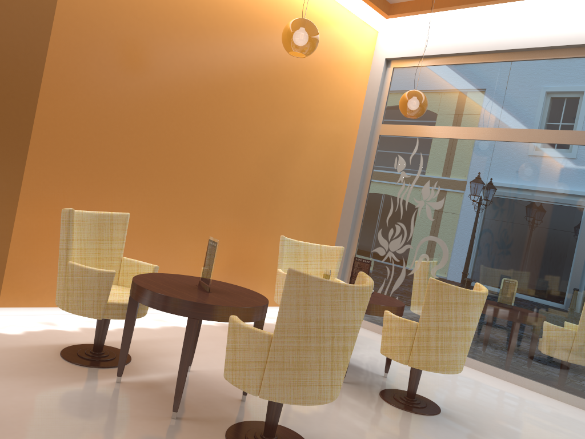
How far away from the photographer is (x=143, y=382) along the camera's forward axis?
3298mm

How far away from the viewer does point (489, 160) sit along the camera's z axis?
565cm

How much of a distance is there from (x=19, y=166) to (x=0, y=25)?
3.33ft

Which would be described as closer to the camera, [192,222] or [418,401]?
[418,401]

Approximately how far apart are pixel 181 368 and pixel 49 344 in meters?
1.37

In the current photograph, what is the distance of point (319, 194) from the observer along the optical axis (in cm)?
645

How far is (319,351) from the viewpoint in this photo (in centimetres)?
248

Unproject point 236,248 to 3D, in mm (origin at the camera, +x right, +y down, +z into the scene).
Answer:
(-615, 319, 5594)

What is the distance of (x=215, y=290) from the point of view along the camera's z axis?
3285mm

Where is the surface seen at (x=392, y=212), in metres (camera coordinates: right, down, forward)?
(1.27, -0.08, 6.41)

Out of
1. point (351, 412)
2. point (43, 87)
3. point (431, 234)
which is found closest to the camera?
point (351, 412)

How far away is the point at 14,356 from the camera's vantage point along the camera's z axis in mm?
3286

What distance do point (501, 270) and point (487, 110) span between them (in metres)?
1.81

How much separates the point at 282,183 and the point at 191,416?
343 centimetres

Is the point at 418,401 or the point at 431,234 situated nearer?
the point at 418,401

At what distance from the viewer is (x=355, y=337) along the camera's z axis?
267 centimetres

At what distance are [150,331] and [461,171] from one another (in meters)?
3.82

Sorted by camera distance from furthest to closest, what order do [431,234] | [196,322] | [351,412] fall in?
[431,234], [351,412], [196,322]

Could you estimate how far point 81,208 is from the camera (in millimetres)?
4276

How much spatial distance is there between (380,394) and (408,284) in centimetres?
234

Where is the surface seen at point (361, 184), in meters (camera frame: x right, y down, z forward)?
(0.91, -0.46, 6.73)

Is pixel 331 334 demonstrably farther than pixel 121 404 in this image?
No

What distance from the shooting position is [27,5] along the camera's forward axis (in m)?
3.75
